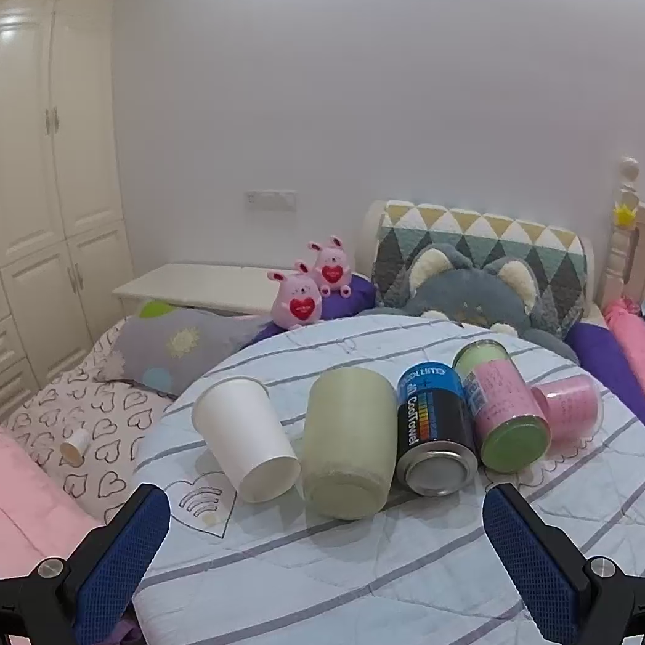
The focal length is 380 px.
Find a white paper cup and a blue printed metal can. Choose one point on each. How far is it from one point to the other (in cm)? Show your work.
White paper cup: at (234, 415), depth ≈ 28.6 cm
Blue printed metal can: at (436, 449), depth ≈ 26.4 cm
Gap across the image ≈ 15.2 cm
Depth gap = 28.6 − 26.4 = 2.2 cm
Straight-line distance = √(gap across the image² + depth gap²) = √(15.2² + 2.2²) = 15.4 cm
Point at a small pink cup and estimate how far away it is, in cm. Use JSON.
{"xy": [570, 401], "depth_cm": 30.3}
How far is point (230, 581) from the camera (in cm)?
22.5
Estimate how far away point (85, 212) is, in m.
1.489
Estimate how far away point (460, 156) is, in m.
1.029
